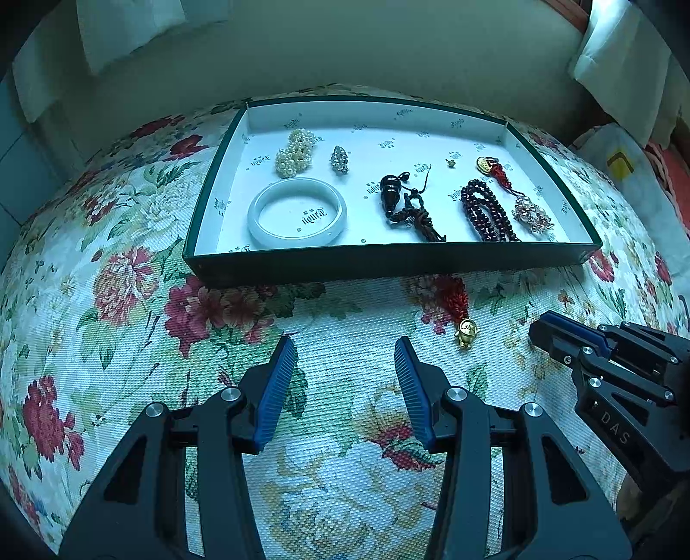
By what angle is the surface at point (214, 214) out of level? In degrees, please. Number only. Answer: 83
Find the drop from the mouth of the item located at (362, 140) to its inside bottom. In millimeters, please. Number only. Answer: 34
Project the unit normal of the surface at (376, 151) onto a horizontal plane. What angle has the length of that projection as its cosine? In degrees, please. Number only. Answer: 90
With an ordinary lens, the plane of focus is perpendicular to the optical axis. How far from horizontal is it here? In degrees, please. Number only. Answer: 31
